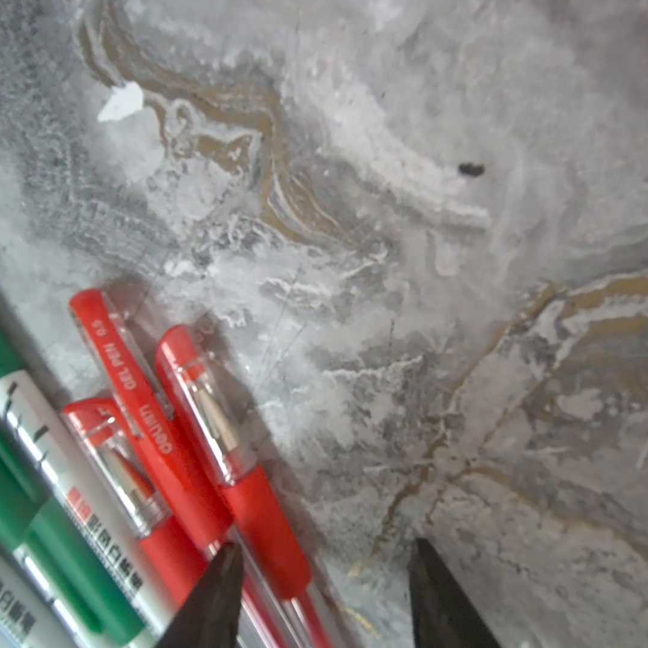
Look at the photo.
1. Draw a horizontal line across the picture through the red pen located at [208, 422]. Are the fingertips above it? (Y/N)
N.
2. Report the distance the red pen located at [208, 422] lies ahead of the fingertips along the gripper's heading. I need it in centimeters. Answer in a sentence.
Projected onto the approach axis, the distance from the fingertips to the red pen located at [208, 422] comes to 1.5 centimeters.
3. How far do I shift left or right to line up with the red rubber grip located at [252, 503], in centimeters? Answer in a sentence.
The lateral offset of the red rubber grip located at [252, 503] from the gripper fingertips is 1.9 centimeters to the left.
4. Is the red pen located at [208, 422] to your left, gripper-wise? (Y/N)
Y
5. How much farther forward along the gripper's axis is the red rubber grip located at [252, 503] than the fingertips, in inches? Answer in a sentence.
Ignoring sideways offset, the red rubber grip located at [252, 503] is ahead of the fingertips along the gripper's axis by 0.3 inches.
